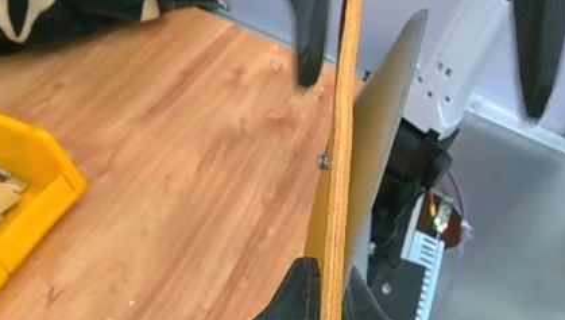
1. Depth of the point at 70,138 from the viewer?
Approx. 0.682 metres.
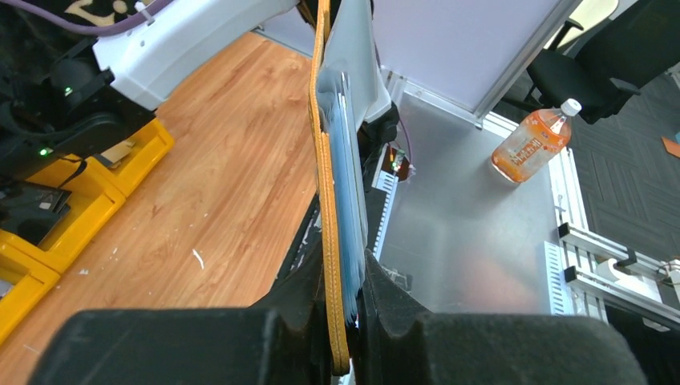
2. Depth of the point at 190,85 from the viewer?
Approx. 0.646 metres.
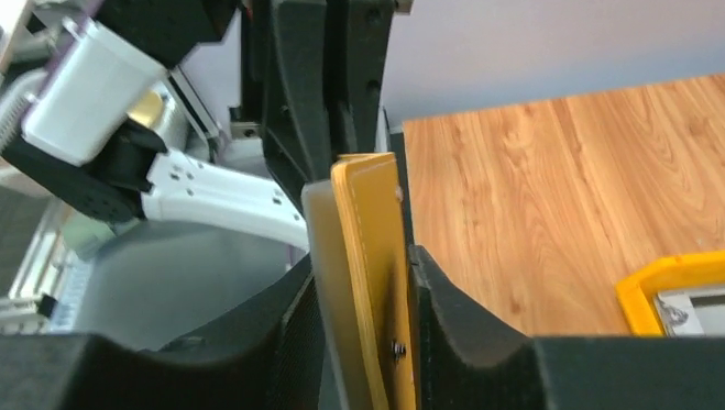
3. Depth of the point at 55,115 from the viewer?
Approx. 0.387 metres.
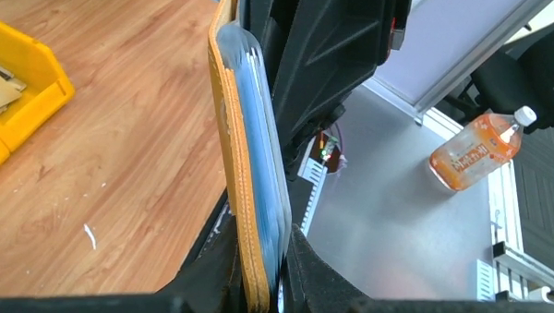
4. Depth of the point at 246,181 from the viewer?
Approx. 0.100 metres.
